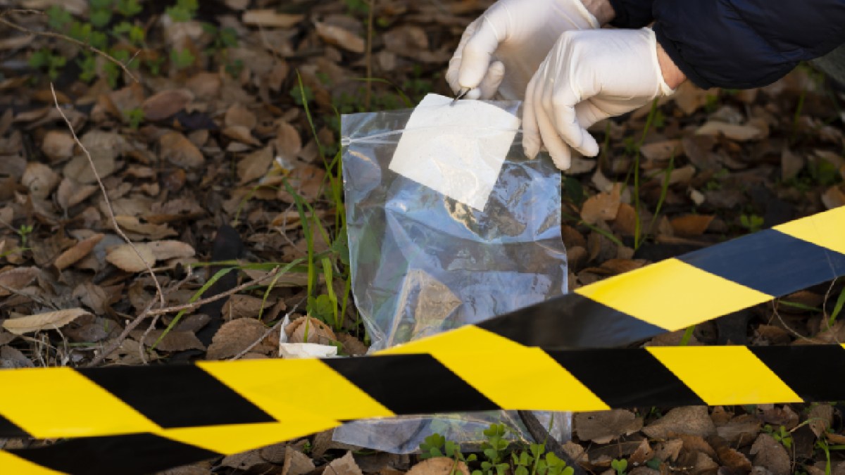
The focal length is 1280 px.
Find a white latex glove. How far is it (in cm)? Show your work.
Position in the image: (588, 89)
Edge pixels: (522, 144), (652, 34)
Apparent size = √((652 - 522)² + (144 - 34)²) = 170 px
Real size ≈ 14.5 cm
Distance from the camera = focal length × real size / apparent size = 1280 × 14.5 / 170 = 109.2 cm
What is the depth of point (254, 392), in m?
0.851
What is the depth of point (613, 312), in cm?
88.6
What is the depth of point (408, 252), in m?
1.061
